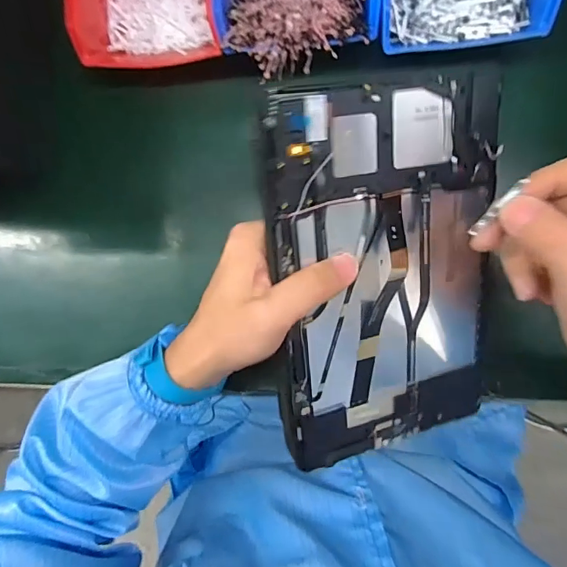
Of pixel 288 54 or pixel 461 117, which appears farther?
pixel 288 54

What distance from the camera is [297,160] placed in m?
0.237

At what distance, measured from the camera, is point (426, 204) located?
270 mm

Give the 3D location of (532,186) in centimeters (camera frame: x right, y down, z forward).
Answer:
(12.5, -4.9, 22.7)

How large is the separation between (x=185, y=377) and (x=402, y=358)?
146 millimetres

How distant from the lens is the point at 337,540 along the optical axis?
310 mm

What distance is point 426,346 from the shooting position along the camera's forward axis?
312mm

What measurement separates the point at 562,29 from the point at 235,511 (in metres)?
0.492

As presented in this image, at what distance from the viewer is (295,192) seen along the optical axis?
0.794 ft

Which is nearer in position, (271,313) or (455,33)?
(271,313)

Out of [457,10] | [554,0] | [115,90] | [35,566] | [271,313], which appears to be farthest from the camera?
[115,90]

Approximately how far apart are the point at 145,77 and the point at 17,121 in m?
0.119

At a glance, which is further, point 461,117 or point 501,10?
point 501,10

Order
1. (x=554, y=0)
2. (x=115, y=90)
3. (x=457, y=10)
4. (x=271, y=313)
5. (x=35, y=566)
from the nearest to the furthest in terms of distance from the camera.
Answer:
(x=271, y=313), (x=35, y=566), (x=554, y=0), (x=457, y=10), (x=115, y=90)

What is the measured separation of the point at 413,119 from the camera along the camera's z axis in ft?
0.835

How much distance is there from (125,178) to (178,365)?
0.875ft

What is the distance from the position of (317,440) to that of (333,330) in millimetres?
78

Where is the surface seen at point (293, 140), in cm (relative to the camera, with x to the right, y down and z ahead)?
(0.5, -7.4, 23.2)

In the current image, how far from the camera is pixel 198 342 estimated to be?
0.912ft

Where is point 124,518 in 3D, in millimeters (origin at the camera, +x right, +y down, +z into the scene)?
(-120, 177, 341)

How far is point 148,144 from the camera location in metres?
0.466

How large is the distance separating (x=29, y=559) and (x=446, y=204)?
347 mm

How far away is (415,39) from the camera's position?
0.359 m
